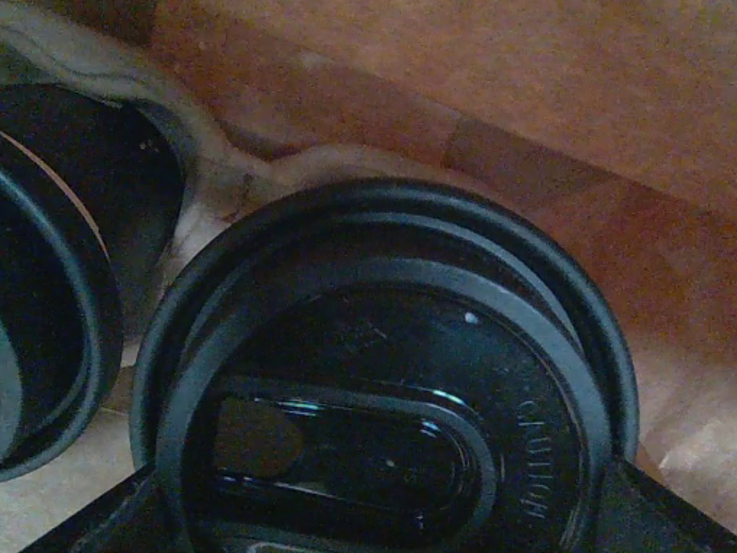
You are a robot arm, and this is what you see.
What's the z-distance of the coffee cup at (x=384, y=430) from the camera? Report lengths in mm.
85 millimetres

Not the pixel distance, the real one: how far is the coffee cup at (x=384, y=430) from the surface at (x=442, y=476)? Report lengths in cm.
1.2 centimetres

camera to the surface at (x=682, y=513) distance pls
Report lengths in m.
0.073 metres

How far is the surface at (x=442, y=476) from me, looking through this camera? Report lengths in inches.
3.4 inches

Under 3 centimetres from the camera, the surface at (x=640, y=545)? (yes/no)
No

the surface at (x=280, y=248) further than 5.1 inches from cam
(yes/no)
No

